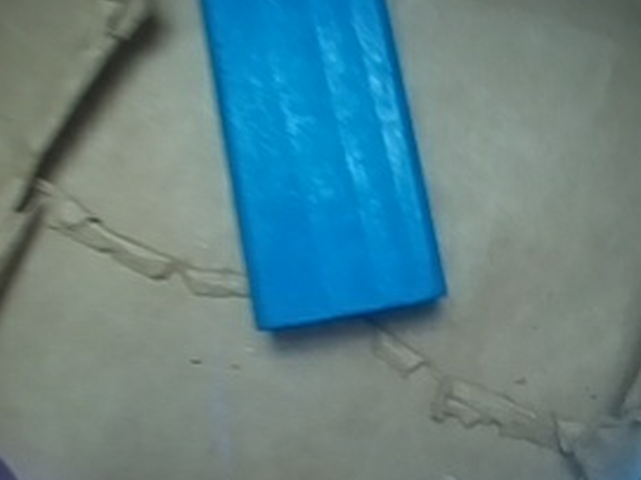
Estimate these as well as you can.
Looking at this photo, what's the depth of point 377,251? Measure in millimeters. 117 millimeters.
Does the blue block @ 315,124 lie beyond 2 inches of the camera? yes
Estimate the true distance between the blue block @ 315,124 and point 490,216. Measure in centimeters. Roughly 3.4 centimeters.
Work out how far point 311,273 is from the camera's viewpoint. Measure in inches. I'd estimate 4.6 inches.
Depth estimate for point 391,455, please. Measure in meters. Roughly 0.128 meters from the viewpoint.
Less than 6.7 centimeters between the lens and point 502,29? no
